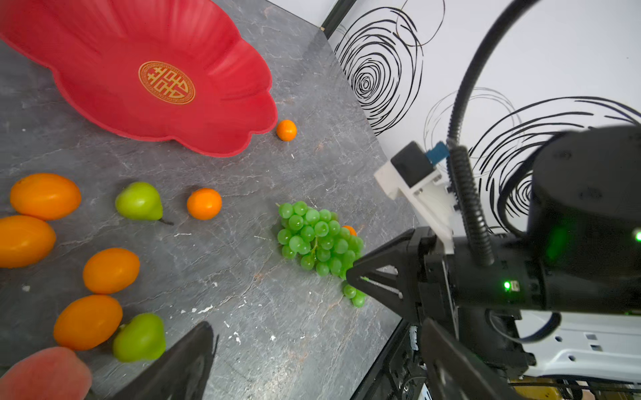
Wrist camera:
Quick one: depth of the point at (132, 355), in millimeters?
About 157 mm from the camera.
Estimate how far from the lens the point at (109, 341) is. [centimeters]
Somewhere near 17.0 cm.
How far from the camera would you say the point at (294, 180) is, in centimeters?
I'd estimate 36.1 cm.
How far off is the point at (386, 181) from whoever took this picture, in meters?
The depth is 0.209 m.
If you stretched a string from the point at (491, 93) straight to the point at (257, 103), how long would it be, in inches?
About 20.3 in apart.
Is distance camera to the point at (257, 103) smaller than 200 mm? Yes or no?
No.
